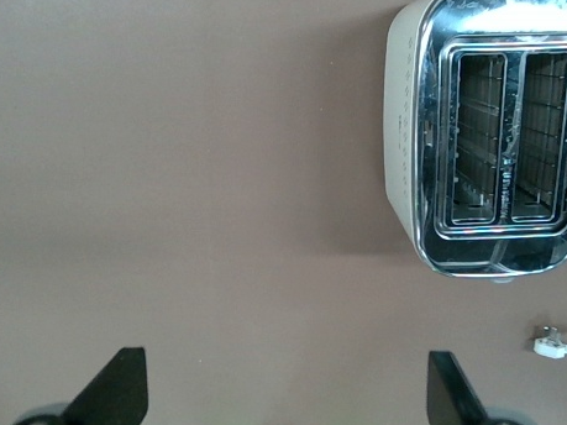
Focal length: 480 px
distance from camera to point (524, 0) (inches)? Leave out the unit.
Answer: 13.2
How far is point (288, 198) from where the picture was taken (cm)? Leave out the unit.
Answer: 58.4
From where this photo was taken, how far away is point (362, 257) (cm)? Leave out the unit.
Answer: 60.5
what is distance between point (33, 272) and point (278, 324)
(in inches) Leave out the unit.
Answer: 12.5
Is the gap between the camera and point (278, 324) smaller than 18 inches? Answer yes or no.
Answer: no
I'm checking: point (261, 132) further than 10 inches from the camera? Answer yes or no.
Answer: yes
